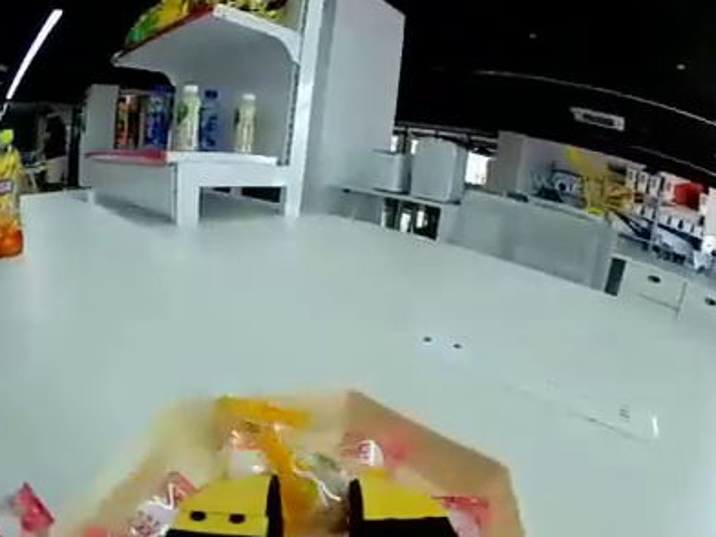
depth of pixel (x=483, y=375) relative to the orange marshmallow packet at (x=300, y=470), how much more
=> 24.5 cm farther.
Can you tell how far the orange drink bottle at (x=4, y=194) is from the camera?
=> Somewhere near 41.6 cm.
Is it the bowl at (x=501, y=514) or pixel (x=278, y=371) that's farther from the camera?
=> Pixel (x=278, y=371) is further away.
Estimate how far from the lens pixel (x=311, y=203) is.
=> Around 278.2 cm.
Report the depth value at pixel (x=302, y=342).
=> The depth is 36.1 cm.
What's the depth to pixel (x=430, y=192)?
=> The camera is 240.5 cm from pixel (x=430, y=192).
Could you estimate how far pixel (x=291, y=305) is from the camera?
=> Estimated at 44.4 cm.
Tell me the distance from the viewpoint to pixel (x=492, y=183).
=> Estimated at 651.0 cm.
